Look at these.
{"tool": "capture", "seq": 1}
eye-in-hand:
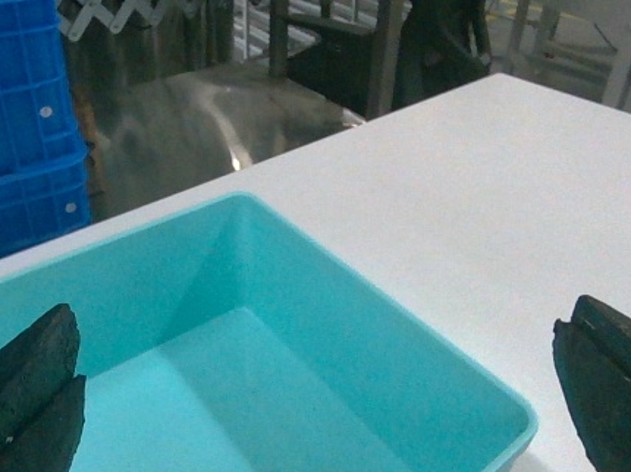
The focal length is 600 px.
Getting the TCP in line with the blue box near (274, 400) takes 1 centimetre to the left and 25 centimetres down.
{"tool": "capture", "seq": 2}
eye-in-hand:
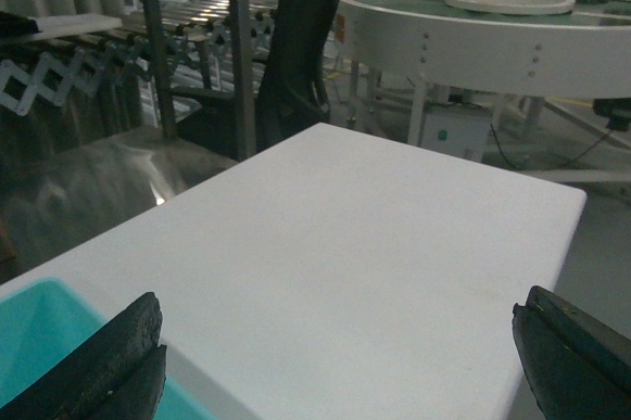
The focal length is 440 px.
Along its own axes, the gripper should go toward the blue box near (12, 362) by 23 centimetres to the left and 20 centimetres down.
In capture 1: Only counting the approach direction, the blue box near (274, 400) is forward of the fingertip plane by 18 centimetres.
